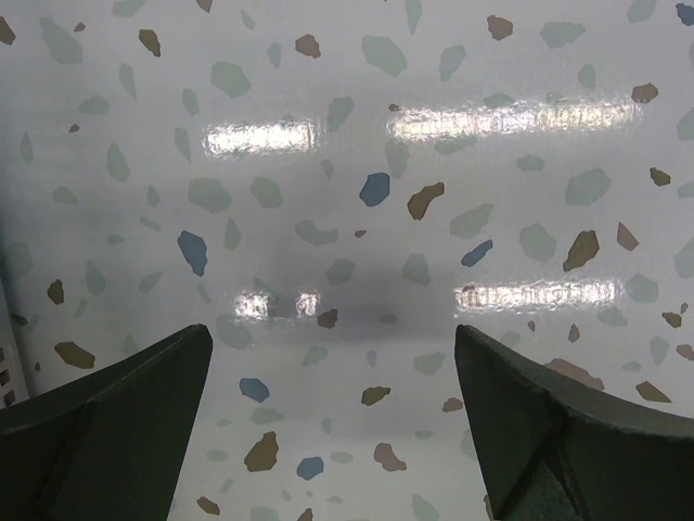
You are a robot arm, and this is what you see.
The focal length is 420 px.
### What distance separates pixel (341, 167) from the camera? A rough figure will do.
18 cm

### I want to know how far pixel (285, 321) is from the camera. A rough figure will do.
20 cm

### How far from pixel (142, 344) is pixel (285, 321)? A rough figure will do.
7 cm

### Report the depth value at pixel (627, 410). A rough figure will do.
8 cm

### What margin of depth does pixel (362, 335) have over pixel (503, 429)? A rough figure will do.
10 cm

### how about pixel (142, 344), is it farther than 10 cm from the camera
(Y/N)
Y

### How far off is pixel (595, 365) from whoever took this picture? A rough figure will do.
20 cm

